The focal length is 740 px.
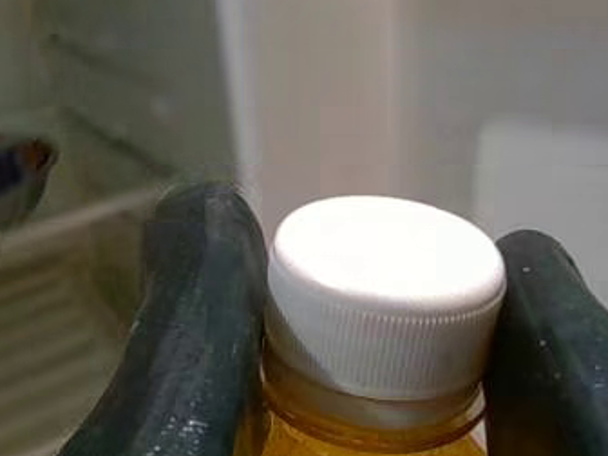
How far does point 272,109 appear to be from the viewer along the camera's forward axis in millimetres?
248

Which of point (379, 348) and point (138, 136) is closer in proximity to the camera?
point (379, 348)

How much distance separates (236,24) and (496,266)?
170 mm

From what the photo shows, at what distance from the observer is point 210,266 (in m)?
0.078

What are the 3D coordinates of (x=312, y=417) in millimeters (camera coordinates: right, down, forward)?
(1, 21, 81)

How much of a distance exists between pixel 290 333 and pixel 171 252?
1.6cm

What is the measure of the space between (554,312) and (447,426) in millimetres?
18

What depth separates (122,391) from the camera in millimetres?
62

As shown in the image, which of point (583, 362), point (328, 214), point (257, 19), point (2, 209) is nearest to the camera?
point (583, 362)

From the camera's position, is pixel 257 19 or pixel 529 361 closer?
pixel 529 361

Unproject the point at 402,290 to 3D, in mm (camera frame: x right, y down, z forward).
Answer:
(10, 7, 75)

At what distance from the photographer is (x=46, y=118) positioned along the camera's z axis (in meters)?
0.657

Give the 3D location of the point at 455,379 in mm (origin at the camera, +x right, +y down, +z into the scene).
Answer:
(16, 17, 79)

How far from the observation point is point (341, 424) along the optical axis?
8.0cm

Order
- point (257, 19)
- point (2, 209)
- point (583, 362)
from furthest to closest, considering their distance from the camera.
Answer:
point (2, 209) > point (257, 19) > point (583, 362)

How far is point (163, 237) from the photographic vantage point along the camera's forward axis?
0.087 m

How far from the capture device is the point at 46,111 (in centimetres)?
65.8

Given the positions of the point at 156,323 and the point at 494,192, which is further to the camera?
the point at 494,192

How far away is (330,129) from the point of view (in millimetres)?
267

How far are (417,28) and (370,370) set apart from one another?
213mm

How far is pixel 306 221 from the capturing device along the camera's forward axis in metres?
0.090
